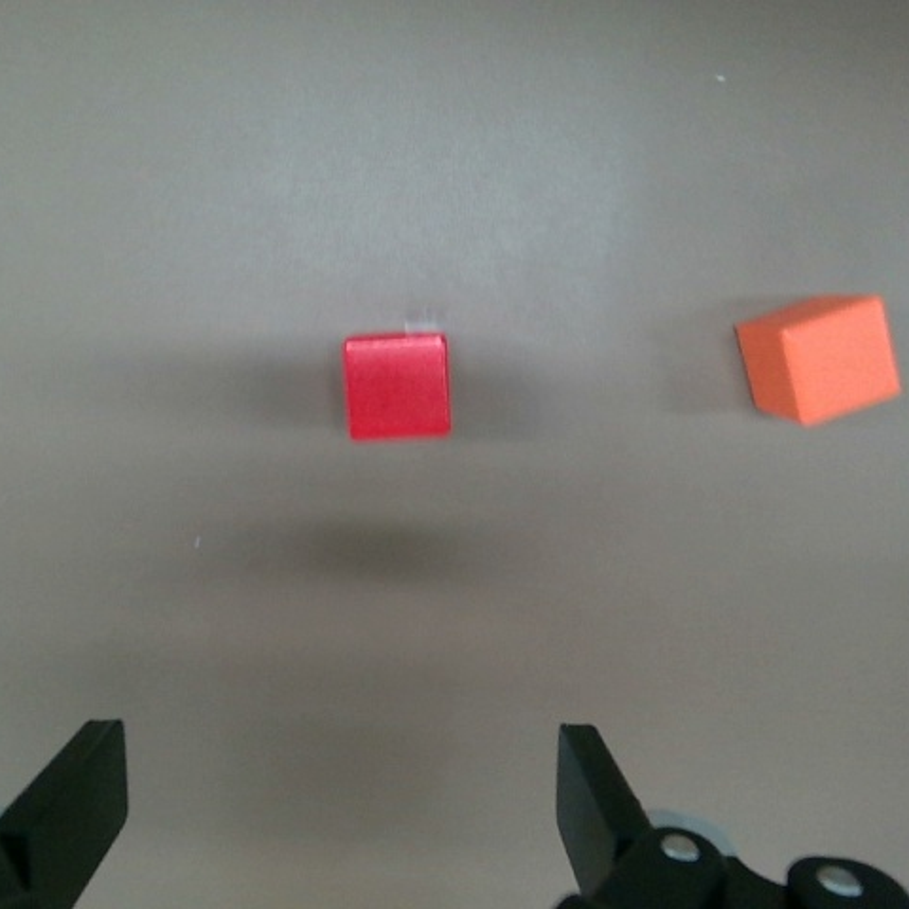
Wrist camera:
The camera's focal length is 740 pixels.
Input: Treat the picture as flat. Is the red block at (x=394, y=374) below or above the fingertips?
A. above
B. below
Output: A
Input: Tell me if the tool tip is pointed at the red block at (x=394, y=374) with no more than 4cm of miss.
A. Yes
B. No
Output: B
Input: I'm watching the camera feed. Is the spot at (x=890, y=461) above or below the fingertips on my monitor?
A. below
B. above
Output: B
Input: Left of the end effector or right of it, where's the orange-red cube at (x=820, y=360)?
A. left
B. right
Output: B
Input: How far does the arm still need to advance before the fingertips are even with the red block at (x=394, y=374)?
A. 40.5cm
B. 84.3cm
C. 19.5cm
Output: C
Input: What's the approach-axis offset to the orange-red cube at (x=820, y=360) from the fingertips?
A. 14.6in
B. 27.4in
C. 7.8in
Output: C
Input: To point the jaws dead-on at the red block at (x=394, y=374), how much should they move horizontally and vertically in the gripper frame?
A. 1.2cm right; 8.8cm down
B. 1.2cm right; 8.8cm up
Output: B
